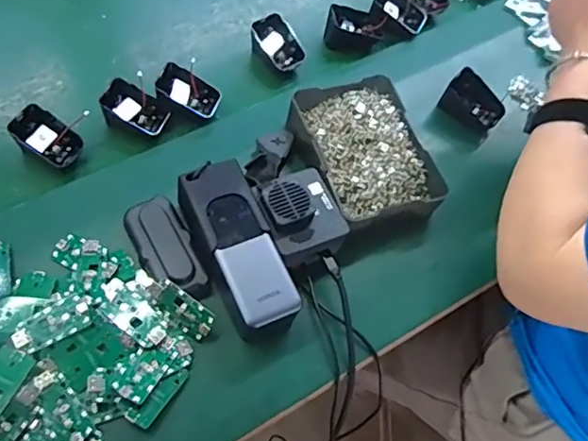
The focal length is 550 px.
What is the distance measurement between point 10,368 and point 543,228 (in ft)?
1.474

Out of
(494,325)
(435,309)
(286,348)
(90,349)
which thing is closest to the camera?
(90,349)

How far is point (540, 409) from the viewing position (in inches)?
23.11

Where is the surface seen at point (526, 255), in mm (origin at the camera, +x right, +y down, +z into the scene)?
(191, 29, 477)

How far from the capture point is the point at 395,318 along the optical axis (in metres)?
0.533

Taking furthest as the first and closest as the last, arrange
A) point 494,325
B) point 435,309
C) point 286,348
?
point 494,325 → point 435,309 → point 286,348

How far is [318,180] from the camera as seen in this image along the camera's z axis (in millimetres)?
533

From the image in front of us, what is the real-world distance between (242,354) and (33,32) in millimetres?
477

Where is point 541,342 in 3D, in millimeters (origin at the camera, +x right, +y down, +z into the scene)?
(249, 124, 583)

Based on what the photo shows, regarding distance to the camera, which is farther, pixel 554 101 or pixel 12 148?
pixel 12 148

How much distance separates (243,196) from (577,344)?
348 mm

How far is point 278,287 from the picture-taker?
1.534ft

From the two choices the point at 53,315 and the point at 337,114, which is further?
the point at 337,114

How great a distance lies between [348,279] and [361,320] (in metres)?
0.042

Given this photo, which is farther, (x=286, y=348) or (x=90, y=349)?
(x=286, y=348)

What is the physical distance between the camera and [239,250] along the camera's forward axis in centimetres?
47.6

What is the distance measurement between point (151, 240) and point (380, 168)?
0.235 metres

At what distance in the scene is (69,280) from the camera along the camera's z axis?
474 millimetres

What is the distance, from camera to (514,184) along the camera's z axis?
51.4 cm

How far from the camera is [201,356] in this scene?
1.560 ft

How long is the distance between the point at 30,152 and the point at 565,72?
0.516 meters

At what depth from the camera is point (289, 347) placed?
498mm

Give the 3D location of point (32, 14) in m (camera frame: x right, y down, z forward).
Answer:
(-0.328, -0.258, 0.667)
